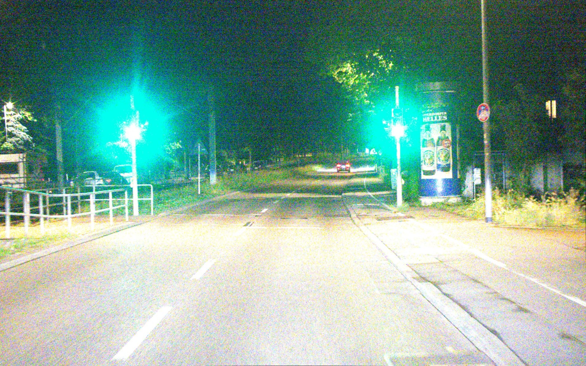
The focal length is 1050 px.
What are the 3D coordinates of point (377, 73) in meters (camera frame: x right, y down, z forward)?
(4.29, -5.21, 51.65)

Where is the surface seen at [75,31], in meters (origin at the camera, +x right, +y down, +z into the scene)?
(-13.37, -9.12, 64.94)

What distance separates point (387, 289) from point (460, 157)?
22304 mm

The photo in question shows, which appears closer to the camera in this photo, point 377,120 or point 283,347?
point 283,347

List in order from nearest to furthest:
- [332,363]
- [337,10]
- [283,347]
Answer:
[332,363] → [283,347] → [337,10]

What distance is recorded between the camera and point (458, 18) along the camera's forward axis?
5056 centimetres

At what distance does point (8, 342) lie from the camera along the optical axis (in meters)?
9.13

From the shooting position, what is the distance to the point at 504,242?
62.2 ft

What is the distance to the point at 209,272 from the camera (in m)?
15.3

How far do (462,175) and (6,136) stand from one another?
154 feet

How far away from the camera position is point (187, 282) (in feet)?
45.6

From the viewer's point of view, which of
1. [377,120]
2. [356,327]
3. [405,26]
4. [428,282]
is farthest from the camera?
[377,120]

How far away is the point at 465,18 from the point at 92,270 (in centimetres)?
3773

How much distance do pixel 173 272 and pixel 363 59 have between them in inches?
1480

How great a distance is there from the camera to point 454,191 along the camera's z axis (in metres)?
35.1

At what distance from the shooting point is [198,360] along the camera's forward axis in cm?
846

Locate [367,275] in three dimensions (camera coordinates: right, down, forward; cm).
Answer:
(110, 139, 1518)

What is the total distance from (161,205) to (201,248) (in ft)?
55.8

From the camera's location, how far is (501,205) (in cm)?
2758

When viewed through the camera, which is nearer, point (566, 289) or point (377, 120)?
point (566, 289)

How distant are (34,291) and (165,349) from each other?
4.52m

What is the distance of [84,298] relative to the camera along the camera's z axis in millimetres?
12367

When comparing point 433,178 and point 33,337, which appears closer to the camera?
point 33,337
